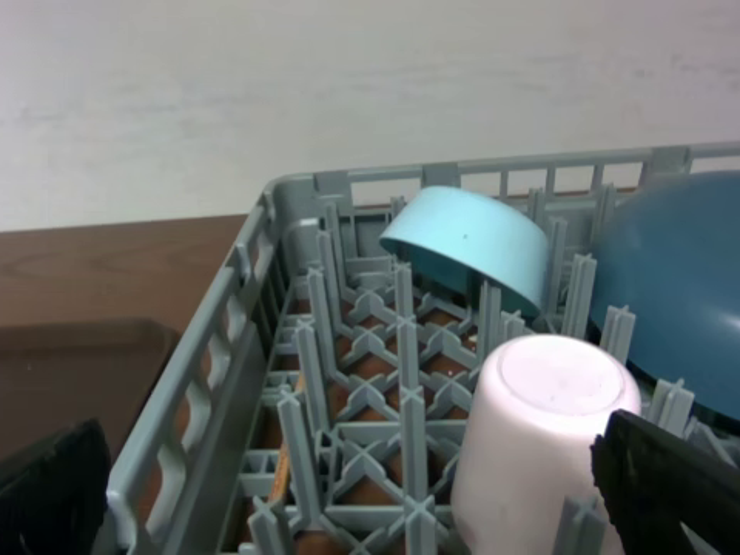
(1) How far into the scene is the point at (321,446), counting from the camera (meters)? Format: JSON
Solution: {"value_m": 0.292}
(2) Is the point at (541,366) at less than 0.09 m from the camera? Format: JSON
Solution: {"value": false}
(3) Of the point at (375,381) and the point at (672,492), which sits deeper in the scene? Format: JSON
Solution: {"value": "point at (375,381)"}
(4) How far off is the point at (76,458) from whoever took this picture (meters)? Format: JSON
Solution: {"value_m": 0.084}
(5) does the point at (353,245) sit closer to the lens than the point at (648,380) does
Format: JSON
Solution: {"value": false}
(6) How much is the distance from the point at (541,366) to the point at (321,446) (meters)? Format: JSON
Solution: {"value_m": 0.148}
